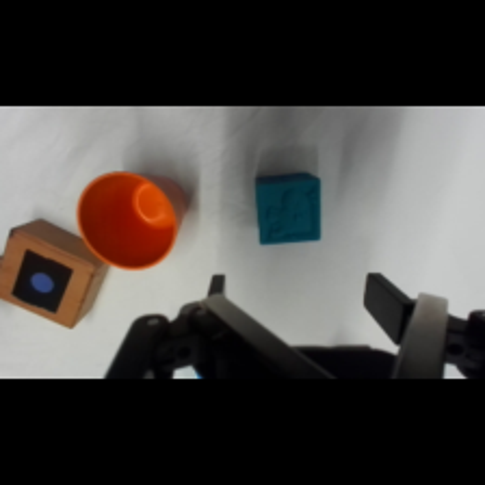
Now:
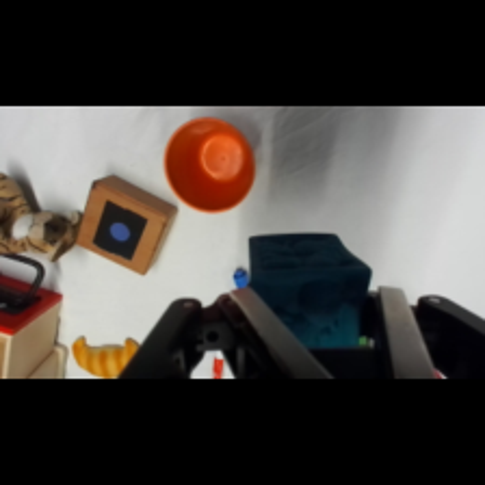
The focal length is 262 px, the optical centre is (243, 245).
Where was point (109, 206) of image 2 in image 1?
[29, 256]
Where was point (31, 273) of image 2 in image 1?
out of view
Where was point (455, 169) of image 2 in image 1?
[396, 220]
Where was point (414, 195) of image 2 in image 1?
[358, 244]
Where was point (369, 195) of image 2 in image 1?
[312, 244]
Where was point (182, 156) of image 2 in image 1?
[106, 206]
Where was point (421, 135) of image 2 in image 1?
[359, 185]
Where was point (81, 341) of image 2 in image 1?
hidden
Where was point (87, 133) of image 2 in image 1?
[10, 175]
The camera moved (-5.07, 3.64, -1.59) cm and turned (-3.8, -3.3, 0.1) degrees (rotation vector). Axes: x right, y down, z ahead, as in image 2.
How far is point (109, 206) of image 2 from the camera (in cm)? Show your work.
Same point in image 1: (29, 256)
Lens distortion: small
Corrected for the turn = (29, 256) rotated by (3.8, 3.3, -0.1) degrees = (53, 239)
Parallax in x = 53 - 109 = -56 px
Pixels from centre = 53 - 243 = -190 px
Depth = (focal length * move right - pixels from centre * move ahead) / parallax = (262 * (-5.07) - (-190) * (-1.59)) / (-56) = (-1328.34 - 302.1) / (-56) = -1630.44 / (-56) = 29.1 cm
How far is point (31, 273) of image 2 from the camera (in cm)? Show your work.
Same point in image 1: out of view, so can't triangulate
Depth ≈ 37.8 cm
